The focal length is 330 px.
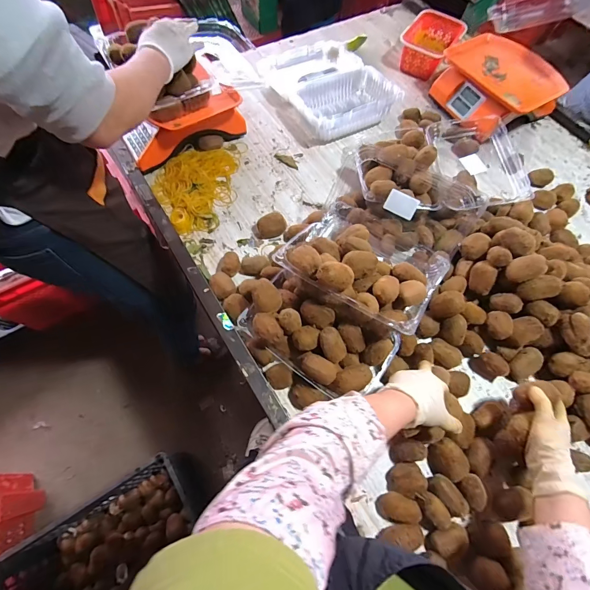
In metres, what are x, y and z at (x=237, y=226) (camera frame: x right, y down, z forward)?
(-0.134, -0.160, 0.770)

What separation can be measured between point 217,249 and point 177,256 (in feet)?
0.301

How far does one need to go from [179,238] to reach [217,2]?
5.367 ft

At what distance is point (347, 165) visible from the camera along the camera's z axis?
86.5 cm

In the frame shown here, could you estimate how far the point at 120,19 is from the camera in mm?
1474

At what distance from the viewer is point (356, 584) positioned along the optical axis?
0.740 ft

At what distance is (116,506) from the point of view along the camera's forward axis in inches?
41.17

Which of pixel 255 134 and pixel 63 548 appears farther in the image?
pixel 63 548

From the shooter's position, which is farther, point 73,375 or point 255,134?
point 73,375

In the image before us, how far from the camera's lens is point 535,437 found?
50.0 cm

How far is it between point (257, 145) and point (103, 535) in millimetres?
1292

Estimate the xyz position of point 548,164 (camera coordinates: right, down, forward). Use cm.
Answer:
(69.8, -36.0, 90.3)

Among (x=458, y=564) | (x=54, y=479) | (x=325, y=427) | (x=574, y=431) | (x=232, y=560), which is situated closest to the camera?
(x=232, y=560)

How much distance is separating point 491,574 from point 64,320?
1.421 metres

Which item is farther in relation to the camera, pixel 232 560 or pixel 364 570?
pixel 364 570

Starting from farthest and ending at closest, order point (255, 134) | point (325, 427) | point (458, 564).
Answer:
point (255, 134)
point (458, 564)
point (325, 427)

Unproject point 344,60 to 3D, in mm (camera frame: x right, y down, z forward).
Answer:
(149, -711, 996)

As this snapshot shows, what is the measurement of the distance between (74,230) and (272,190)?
44.0cm

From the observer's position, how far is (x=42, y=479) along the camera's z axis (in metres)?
1.184

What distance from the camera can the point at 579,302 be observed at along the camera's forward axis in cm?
60.7

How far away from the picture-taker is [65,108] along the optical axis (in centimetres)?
41.7

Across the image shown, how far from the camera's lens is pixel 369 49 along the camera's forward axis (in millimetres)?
1094

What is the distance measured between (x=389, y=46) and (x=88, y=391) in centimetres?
165.5
